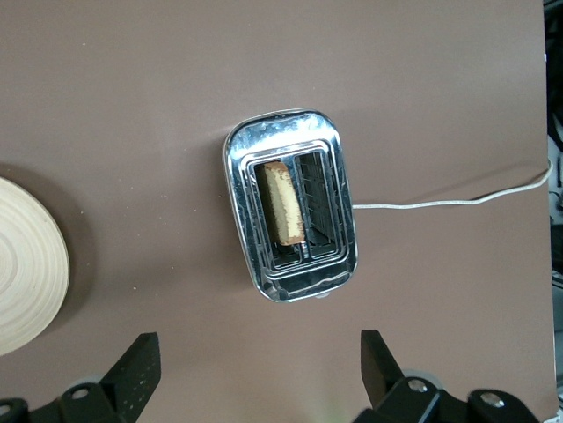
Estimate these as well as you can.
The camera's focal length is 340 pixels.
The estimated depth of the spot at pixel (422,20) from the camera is 61.1 cm.
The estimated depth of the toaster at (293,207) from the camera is 39.5 cm.
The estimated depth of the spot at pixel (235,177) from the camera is 41.5 cm.
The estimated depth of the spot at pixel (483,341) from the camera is 76.1 cm.
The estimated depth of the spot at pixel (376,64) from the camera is 60.8 cm.
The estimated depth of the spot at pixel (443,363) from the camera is 74.9 cm.
